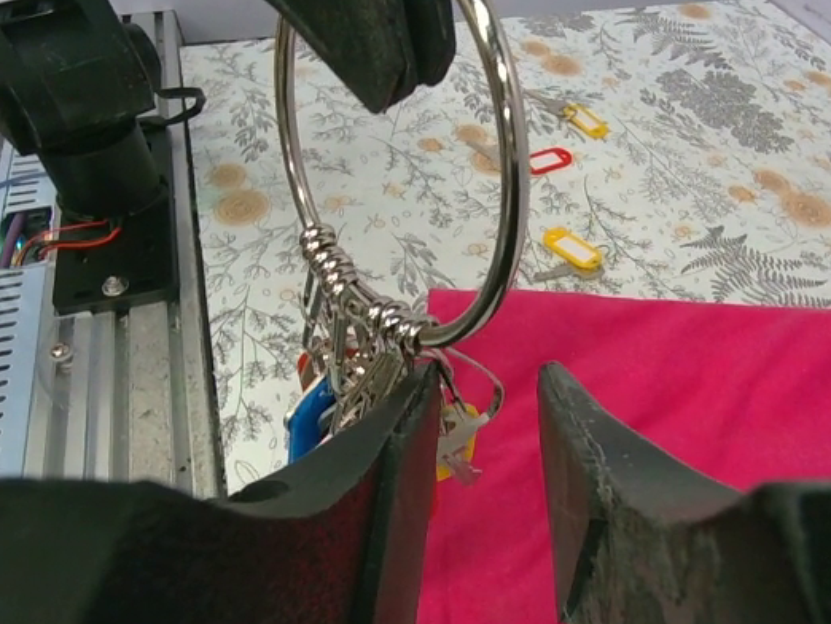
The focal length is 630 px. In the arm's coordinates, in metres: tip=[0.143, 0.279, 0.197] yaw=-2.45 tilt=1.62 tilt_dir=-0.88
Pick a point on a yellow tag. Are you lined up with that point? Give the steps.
Yellow tag: at (570, 247)
Spot straight below the gripper: (464, 602)
Error right in the picture ≈ 0.070 m
Error up in the picture ≈ 0.247 m
Picture right, in the arm's axes = (cos(yaw), sin(yaw)) = (cos(-2.45), sin(-2.45)) = (-0.770, -0.638)
Picture up, in the arm's axes = (-sin(yaw), cos(yaw)) = (0.638, -0.770)
Move = error right × picture right + error up × picture up = 0.070 × (-0.770, -0.638) + 0.247 × (0.638, -0.770) = (0.104, -0.235) m
Target = tip + move = (0.143, 0.279) + (0.104, -0.235) = (0.247, 0.044) m
Distance to move = √(0.104² + (-0.235)²) = 0.257 m
Lined up (within 0.02 m)? 0.257 ≥ 0.02, so no
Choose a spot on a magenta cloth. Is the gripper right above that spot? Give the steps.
Magenta cloth: at (758, 393)
Spot straight below the gripper: (464, 602)
Error right in the picture ≈ 0.169 m
Error up in the picture ≈ 0.118 m
Picture right, in the arm's axes = (cos(yaw), sin(yaw)) = (cos(-2.45), sin(-2.45)) = (-0.770, -0.638)
Picture up, in the arm's axes = (-sin(yaw), cos(yaw)) = (0.638, -0.770)
Move = error right × picture right + error up × picture up = 0.169 × (-0.770, -0.638) + 0.118 × (0.638, -0.770) = (-0.055, -0.199) m
Target = tip + move = (0.143, 0.279) + (-0.055, -0.199) = (0.088, 0.080) m
Distance to move = √((-0.055)² + (-0.199)²) = 0.206 m
Lined up (within 0.02 m)? 0.206 ≥ 0.02, so no
